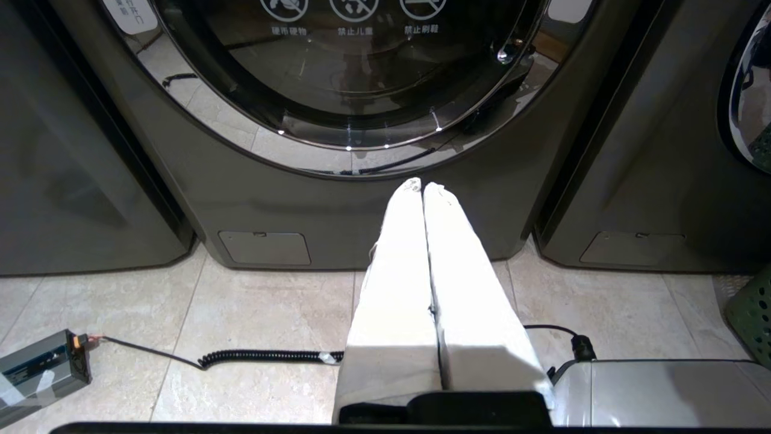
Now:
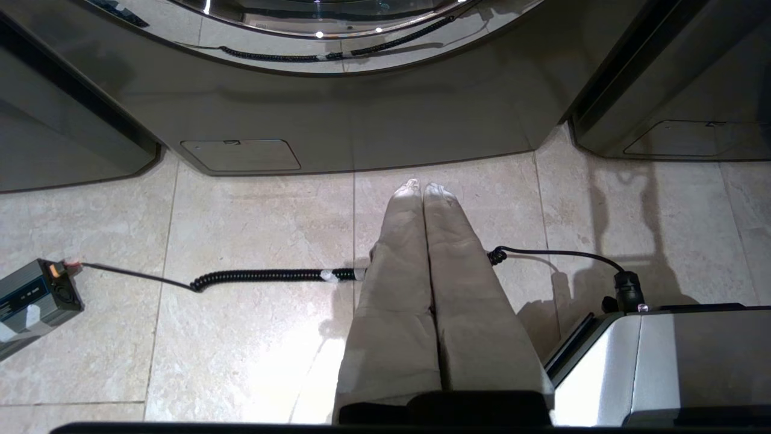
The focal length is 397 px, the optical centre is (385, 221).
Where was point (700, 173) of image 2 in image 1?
[648, 282]
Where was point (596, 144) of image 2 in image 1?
[558, 255]
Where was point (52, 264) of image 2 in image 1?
[75, 336]
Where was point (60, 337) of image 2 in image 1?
[59, 410]
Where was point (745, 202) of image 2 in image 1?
[690, 307]
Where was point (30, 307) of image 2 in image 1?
[46, 373]
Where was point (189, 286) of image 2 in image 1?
[196, 363]
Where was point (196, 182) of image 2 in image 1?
[218, 274]
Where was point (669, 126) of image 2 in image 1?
[609, 237]
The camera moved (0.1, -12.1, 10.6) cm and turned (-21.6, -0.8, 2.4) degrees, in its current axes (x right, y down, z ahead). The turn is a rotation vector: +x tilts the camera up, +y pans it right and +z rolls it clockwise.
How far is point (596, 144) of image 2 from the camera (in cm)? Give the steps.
Same point in image 1: (558, 255)
Lens distortion: small
Without the rotation = (558, 255) rotated by (21.6, 0.8, -2.4) degrees = (571, 94)
Disparity in y = 94 - 144 = -50 px
Pixels from centre = 94 - 221 = -127 px
Depth = (focal length * move down - pixels from centre * move ahead) / disparity = (397 * (-12.1) - (-127) * 10.6) / (-50) = (-4803.7 - (-1346.2)) / (-50) = -3457.5 / (-50) = 69.2 cm
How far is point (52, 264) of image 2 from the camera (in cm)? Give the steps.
Same point in image 1: (75, 336)
Lens distortion: small
Without the rotation = (75, 336) rotated by (21.6, 0.8, -2.4) degrees = (98, 195)
Disparity in y = 195 - 264 = -69 px
Pixels from centre = 195 - 221 = -26 px
Depth = (focal length * move down - pixels from centre * move ahead) / disparity = (397 * (-12.1) - (-26) * 10.6) / (-69) = (-4803.7 - (-275.6)) / (-69) = -4528.1 / (-69) = 65.6 cm
